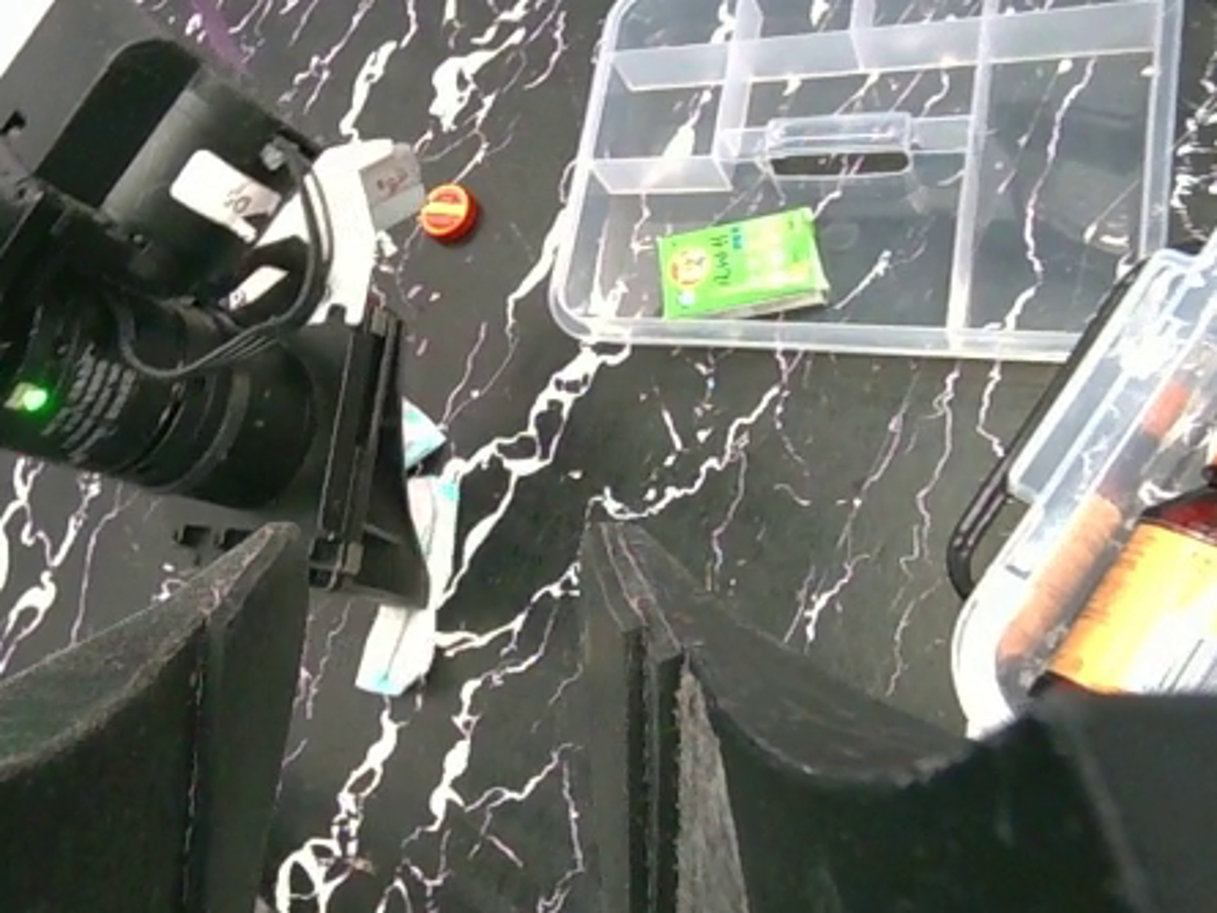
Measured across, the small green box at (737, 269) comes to 36 millimeters.
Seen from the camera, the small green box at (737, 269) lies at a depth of 385 millimeters.
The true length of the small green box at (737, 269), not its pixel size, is 56 millimeters.
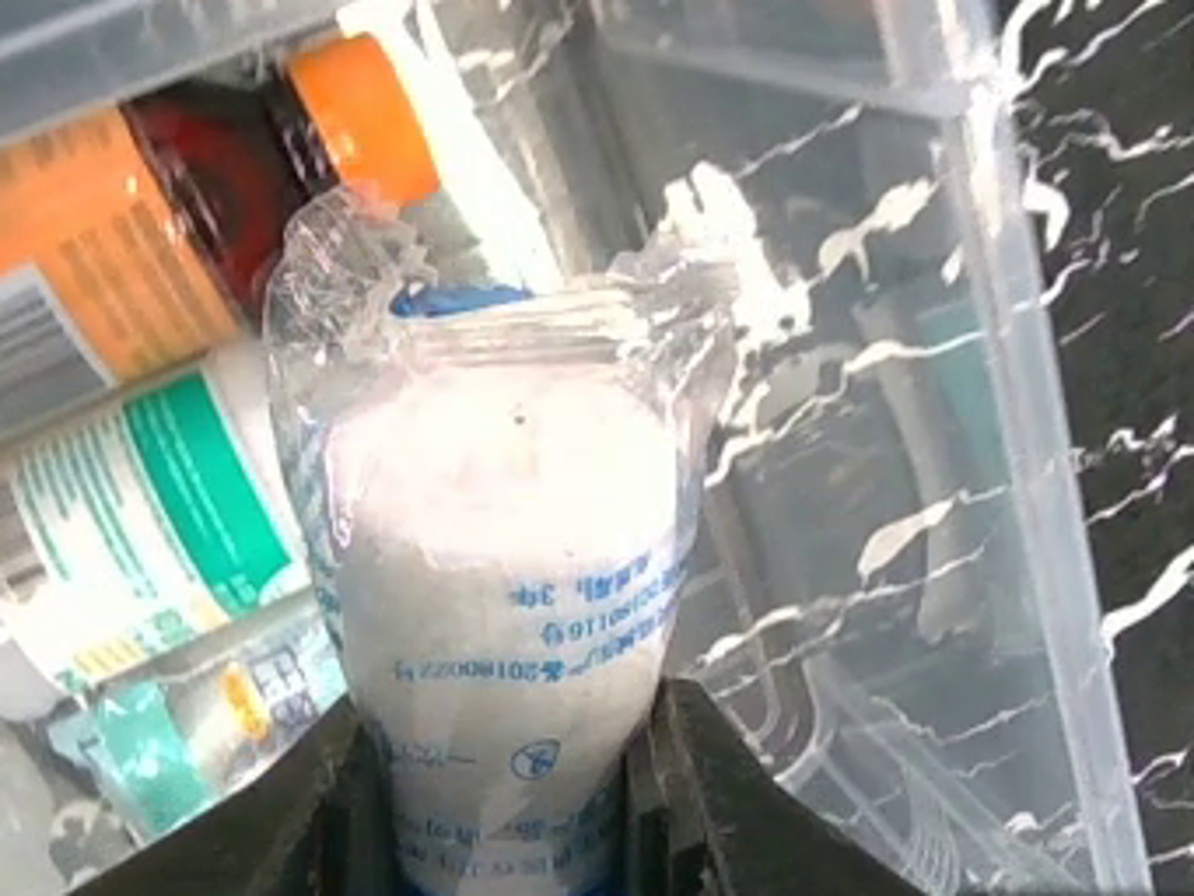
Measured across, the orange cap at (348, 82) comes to 14 millimeters.
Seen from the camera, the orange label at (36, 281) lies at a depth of 198 millimeters.
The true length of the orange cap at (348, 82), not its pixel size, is 27 millimeters.
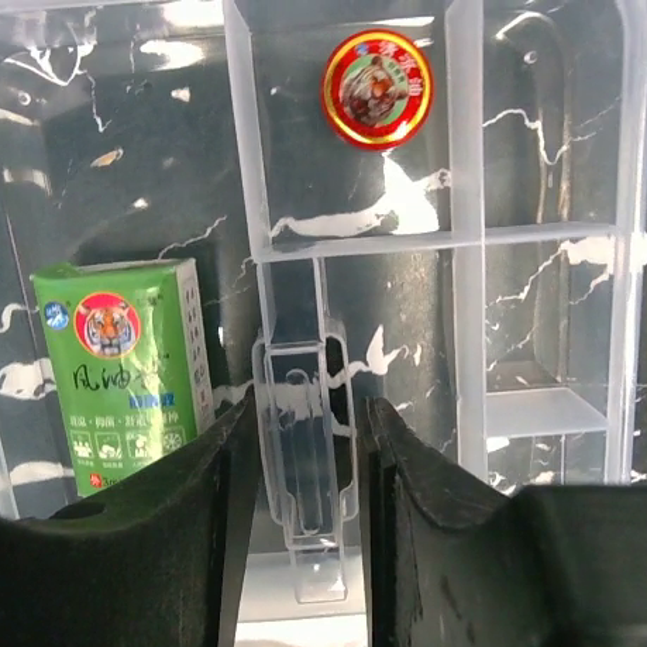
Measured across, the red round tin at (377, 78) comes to 25 millimeters.
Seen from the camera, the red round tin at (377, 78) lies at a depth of 127 millimeters.
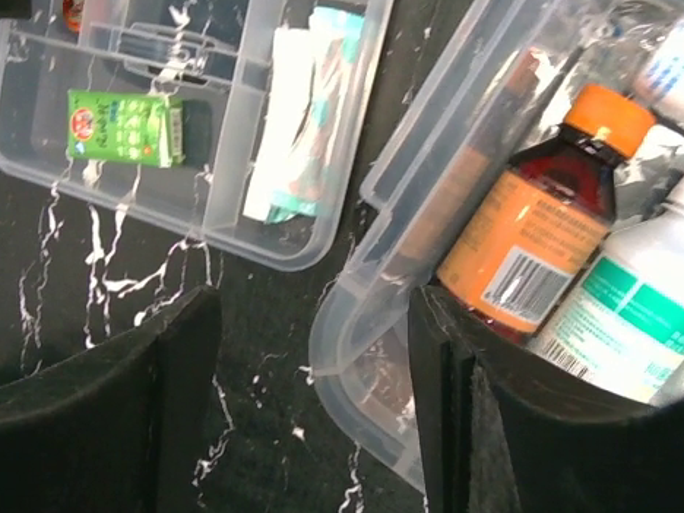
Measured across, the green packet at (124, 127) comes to 33 millimeters.
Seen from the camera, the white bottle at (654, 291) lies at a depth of 191 millimeters.
